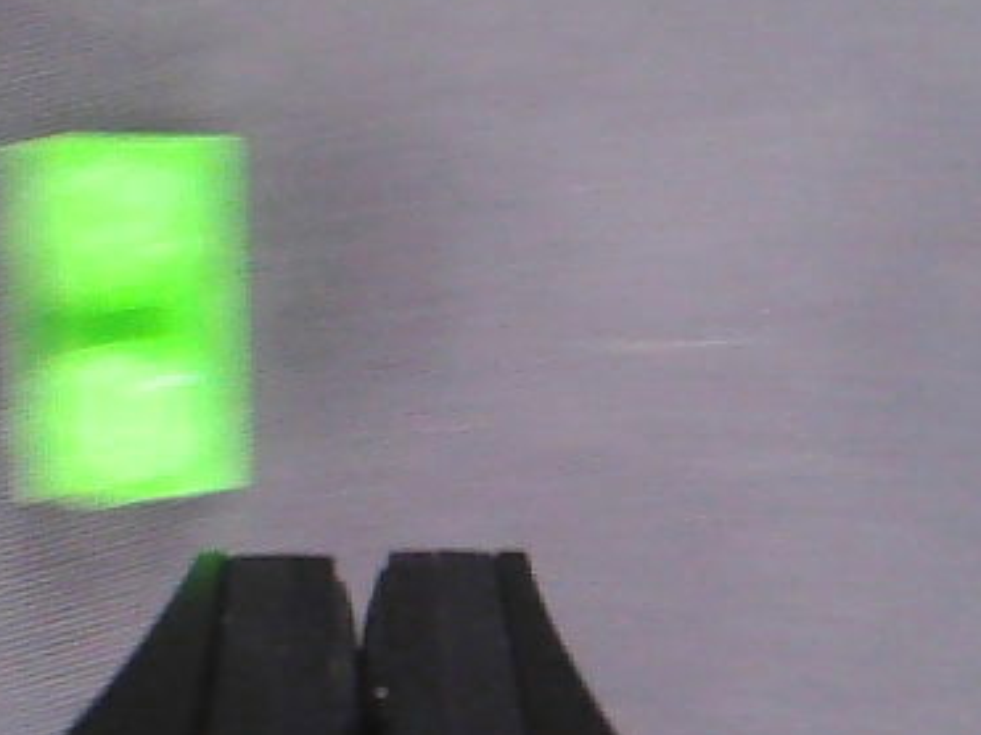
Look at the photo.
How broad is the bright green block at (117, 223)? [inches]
1.8 in
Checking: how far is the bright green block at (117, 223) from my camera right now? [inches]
7.9 in
